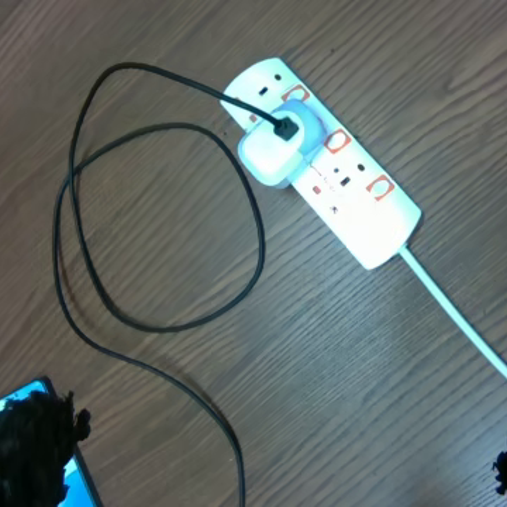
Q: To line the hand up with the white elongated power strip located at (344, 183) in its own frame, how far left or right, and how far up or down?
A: right by 0.037 meters, down by 0.036 meters
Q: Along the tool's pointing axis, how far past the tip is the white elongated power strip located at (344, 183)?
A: 0.298 meters
